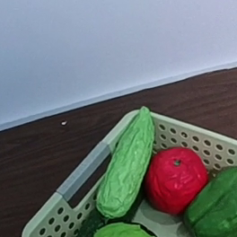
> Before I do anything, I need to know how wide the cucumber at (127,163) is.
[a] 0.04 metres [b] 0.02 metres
[a]
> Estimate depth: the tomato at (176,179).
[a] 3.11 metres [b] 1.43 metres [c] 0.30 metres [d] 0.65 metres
[c]
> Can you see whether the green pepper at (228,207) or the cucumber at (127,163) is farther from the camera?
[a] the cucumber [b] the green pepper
[a]
